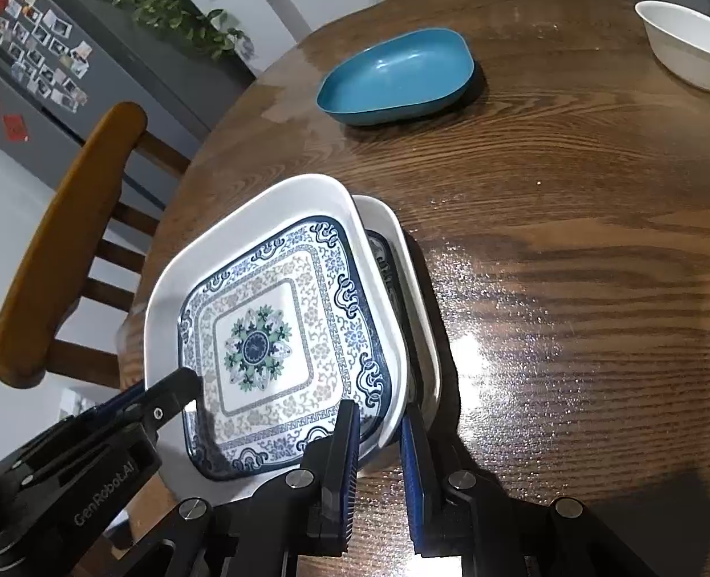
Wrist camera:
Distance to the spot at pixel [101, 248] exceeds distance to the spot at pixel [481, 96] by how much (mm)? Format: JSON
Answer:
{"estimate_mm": 155}
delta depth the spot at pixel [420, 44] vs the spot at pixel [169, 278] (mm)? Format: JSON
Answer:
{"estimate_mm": 76}
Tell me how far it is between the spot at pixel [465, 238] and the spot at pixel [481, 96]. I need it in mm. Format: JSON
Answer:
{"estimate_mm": 149}
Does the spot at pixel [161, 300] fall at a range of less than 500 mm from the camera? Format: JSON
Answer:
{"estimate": true}
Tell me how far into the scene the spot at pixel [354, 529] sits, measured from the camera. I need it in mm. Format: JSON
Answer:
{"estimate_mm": 150}
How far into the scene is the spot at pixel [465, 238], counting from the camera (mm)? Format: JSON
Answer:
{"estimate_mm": 198}
